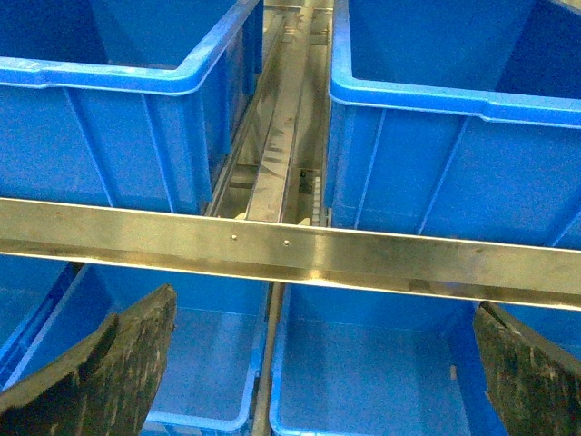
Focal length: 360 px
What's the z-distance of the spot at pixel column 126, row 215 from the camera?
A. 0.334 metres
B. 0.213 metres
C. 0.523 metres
A.
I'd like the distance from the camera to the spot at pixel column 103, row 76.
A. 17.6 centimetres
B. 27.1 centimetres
B.
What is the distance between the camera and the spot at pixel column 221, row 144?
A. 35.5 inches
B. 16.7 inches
B.
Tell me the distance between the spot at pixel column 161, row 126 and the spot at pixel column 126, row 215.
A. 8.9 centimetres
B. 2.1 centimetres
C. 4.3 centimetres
A.
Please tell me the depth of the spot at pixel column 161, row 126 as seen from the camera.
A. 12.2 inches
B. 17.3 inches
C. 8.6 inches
A.
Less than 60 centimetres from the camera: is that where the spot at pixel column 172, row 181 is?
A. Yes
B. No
A.
